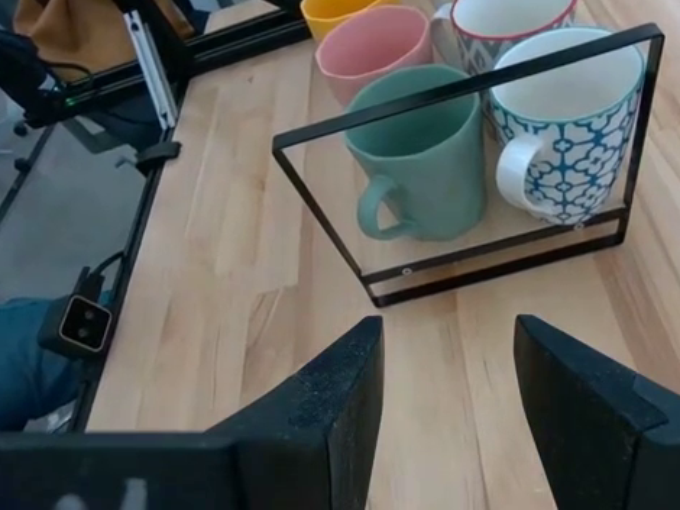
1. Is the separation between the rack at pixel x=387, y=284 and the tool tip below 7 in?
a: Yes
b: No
b: No
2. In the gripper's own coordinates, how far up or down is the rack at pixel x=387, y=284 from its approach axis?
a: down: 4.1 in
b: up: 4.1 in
a: down: 4.1 in
